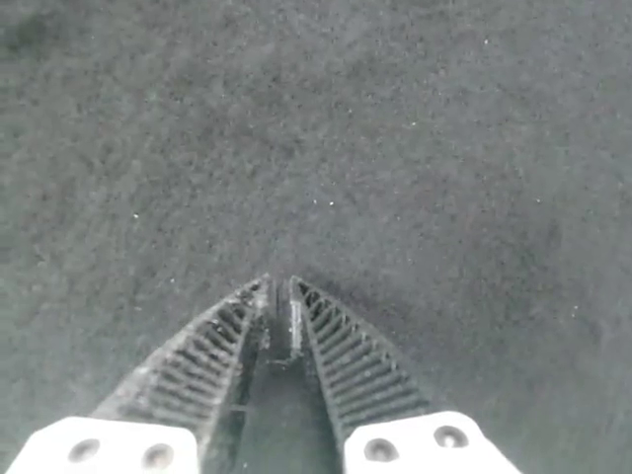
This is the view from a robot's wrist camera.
- What distance is there between the surface at (171, 178) and the surface at (43, 139)? Give it in m. Return JSON.
- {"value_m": 0.036}
- Now find how far the surface at (413, 231) is from the surface at (370, 304). Give it in m. Return JSON.
- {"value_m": 0.029}
- Please estimate how far the surface at (83, 284) lies from the surface at (515, 70). Give it in m. Return JSON.
- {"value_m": 0.161}
